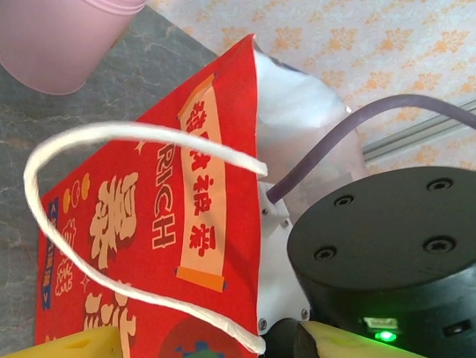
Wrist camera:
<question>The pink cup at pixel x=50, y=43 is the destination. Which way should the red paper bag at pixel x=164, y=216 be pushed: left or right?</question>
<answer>left</answer>
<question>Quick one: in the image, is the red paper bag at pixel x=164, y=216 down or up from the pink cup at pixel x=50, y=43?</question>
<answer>down</answer>
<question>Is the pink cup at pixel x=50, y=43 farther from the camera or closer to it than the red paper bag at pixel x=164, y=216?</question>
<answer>farther</answer>
